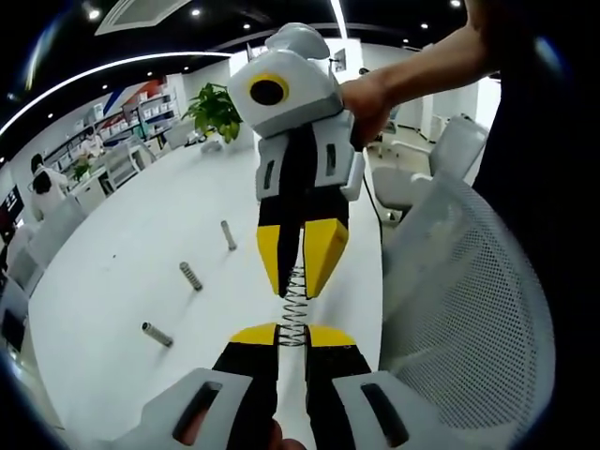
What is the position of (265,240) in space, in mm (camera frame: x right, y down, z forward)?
(-20, 5, 133)

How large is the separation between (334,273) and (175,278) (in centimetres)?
26.9

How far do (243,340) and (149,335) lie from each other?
19.7 centimetres

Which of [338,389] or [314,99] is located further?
[314,99]

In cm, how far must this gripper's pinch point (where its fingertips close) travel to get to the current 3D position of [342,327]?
13.7

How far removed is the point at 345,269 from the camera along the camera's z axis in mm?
293

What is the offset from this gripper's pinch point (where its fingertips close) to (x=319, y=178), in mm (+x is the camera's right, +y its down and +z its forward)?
(12, -94, 7)

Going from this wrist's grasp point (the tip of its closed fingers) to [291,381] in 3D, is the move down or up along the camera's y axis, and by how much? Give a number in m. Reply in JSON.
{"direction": "down", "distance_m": 0.108}

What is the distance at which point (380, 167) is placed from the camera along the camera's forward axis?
119.8cm

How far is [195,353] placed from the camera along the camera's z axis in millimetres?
201

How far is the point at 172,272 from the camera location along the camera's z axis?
30.9cm

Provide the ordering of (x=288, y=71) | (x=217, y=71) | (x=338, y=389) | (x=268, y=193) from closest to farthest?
1. (x=338, y=389)
2. (x=288, y=71)
3. (x=268, y=193)
4. (x=217, y=71)

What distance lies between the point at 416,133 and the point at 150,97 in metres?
7.417

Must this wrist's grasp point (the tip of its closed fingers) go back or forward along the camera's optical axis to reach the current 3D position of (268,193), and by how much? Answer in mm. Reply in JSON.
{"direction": "forward", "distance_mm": 27}

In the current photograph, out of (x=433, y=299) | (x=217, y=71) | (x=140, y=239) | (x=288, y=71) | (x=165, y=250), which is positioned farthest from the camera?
(x=217, y=71)

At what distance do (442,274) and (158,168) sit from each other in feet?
3.908

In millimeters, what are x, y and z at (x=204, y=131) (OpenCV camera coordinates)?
(-426, -482, 778)

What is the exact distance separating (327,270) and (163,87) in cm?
693.1

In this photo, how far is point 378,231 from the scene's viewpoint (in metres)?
0.352

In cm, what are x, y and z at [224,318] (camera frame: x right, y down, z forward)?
(-9.7, 11.7, 24.3)

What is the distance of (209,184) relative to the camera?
56.6 centimetres

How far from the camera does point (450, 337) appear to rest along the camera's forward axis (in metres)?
0.160

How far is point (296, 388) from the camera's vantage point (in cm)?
17.1

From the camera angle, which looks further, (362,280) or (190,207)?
(190,207)

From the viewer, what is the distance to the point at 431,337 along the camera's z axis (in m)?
0.186

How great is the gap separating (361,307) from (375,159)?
293.3 cm

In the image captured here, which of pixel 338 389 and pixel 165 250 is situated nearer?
pixel 338 389
